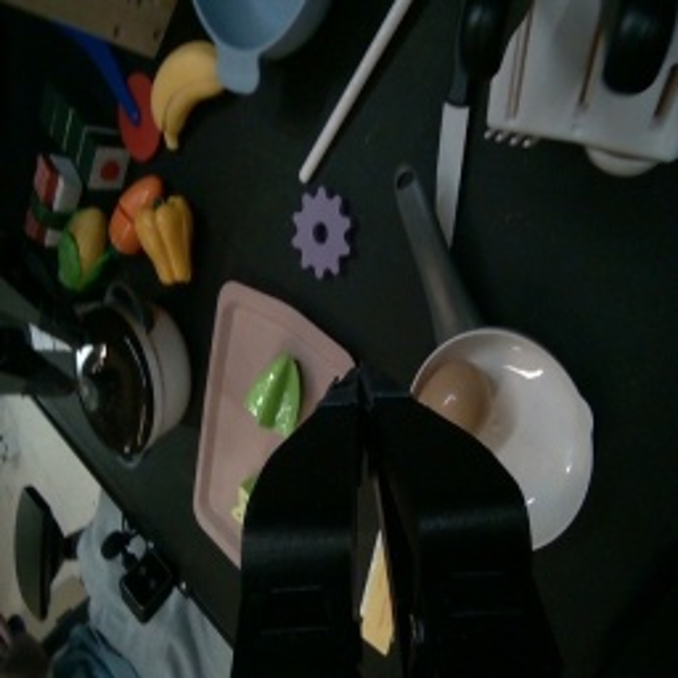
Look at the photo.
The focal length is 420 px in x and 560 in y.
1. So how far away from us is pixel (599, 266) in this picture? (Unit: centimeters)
Around 25.4 cm.
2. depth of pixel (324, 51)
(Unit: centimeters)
Close to 32.3 cm.
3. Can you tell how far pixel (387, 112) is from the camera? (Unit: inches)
Somewhere near 12.0 in.
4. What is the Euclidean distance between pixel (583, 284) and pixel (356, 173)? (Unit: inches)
I get 6.7 in.
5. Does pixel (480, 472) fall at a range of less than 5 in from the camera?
Yes.
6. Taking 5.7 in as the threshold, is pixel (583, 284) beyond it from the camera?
Yes.
